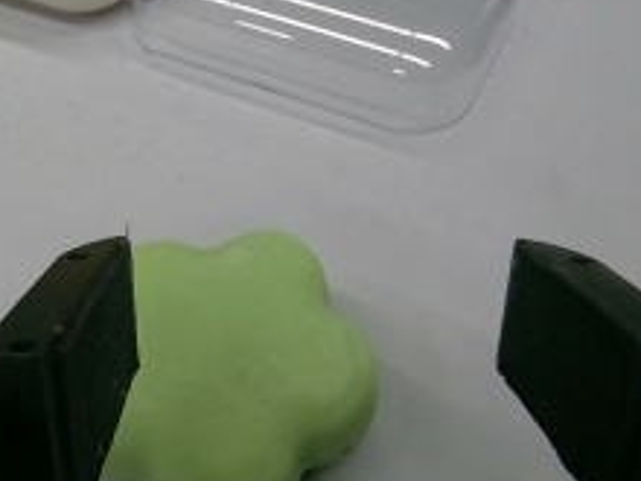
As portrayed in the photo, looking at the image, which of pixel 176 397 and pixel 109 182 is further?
pixel 109 182

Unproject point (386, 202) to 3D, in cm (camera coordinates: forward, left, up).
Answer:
(19.2, -1.9, 1.1)

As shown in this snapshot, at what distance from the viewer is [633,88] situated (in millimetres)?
226

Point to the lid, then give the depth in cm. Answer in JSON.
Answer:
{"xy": [333, 21], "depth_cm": 24.2}

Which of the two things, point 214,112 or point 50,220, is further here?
point 214,112

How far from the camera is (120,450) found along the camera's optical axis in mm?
116

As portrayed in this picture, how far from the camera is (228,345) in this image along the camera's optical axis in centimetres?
12.3

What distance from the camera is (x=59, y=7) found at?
233mm

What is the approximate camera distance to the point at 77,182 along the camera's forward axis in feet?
0.632

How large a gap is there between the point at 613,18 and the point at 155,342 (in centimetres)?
21.6

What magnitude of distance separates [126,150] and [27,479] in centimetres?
14.9

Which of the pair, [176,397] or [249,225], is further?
[249,225]

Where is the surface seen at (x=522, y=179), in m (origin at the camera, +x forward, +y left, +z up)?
(0.200, -0.061, 0.019)

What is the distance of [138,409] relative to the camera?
0.116 m

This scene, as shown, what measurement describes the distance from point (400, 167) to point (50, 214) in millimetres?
108

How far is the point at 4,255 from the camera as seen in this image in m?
0.175

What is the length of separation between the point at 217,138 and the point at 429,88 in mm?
75

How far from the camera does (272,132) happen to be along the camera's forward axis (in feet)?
0.681
